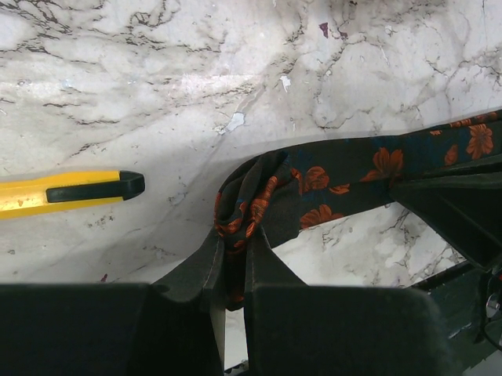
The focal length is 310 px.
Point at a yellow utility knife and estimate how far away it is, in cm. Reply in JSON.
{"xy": [67, 191], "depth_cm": 12.7}
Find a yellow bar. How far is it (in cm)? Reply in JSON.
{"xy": [23, 199], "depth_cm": 12.2}
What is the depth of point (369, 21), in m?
0.21
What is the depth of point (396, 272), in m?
0.27
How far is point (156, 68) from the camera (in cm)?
14.9
